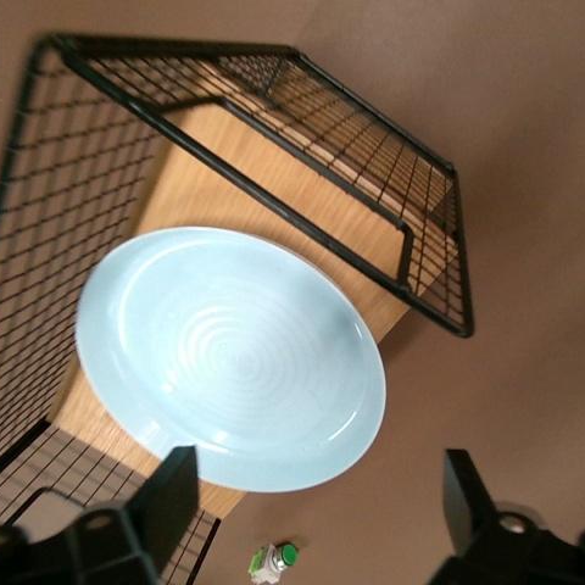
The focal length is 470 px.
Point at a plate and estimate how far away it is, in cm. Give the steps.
Position in the image: (219, 344)
Edges: (86, 286), (377, 428)
Size in pixels = √((377 − 86)² + (428 − 286)²) = 324 px
True size ≈ 18.1 cm
Distance from the camera = focal length × true size / size in pixels = 470 × 18.1 / 324 = 26.3 cm
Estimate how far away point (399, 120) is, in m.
0.36
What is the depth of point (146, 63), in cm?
17.9
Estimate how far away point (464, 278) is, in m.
0.20
